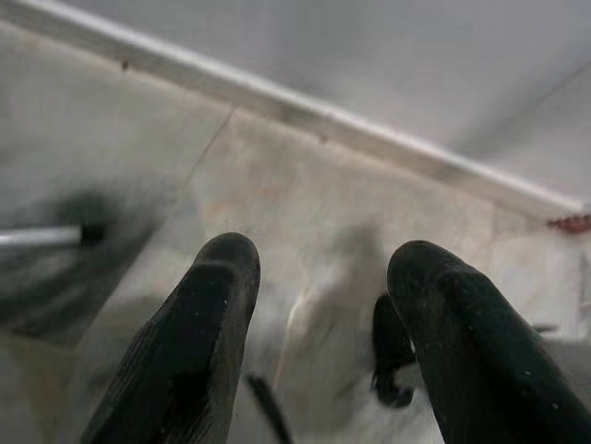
In this photo, does the surface at (138,79) lie less than 360 mm from the point the shot was taken from? (Y/N)

N

closer one? the surface at (312,189) / the surface at (156,36)

surface at (156,36)

i need the depth for the surface at (334,225)
Use mm.

685

Checking: how far is the surface at (283,272) from my camera right now (mm)?

655

Distance from the surface at (312,189) to the surface at (138,79) (mm)?

374

is the surface at (312,322) closer than 2000 mm to the camera
(Y/N)

Y

Tell me how far it is between the surface at (301,415) and the surface at (334,225). Use mm.

324

How far is the surface at (301,415) from where the picture was taken (mm)?

612

